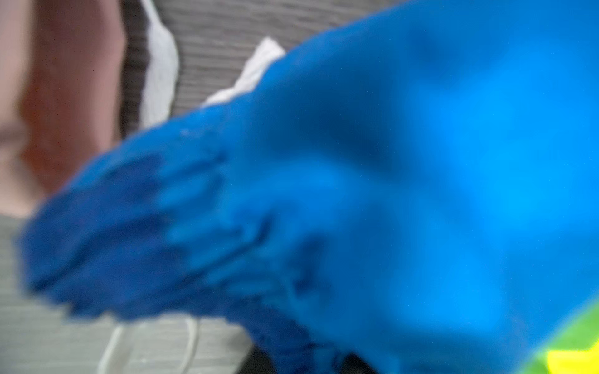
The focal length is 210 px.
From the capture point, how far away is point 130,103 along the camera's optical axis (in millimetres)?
64

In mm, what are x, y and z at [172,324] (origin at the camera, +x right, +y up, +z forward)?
(-63, -63, 98)

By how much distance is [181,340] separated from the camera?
0.102 m

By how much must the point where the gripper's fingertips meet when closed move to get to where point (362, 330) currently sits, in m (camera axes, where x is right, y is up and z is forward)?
(0.014, 0.017, -0.044)

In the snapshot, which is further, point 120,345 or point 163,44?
point 120,345

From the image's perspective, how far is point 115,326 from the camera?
3.74 inches

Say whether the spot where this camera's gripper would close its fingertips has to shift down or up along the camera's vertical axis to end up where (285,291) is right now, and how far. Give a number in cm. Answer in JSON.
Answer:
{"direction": "up", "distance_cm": 2.4}

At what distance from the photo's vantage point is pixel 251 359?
0.058 m

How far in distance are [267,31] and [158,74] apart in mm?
34

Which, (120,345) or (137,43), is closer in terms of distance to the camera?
(137,43)

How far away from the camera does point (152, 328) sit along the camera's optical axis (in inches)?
3.84

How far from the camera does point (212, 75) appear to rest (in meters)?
0.063

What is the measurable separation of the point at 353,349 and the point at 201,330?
79mm

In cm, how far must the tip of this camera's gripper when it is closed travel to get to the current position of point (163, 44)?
10.1

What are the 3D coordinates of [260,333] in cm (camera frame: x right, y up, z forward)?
(-1.5, -4.7, 6.8)

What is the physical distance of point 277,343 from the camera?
6.4cm

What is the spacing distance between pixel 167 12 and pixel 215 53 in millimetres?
14

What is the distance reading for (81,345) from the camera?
97mm

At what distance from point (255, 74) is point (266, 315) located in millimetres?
65

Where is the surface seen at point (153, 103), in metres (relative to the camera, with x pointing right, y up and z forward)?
(-0.047, 0.022, 0.064)

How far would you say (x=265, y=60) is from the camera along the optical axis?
6.3 cm

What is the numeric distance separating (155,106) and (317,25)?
0.179ft

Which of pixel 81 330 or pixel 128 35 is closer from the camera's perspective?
pixel 128 35
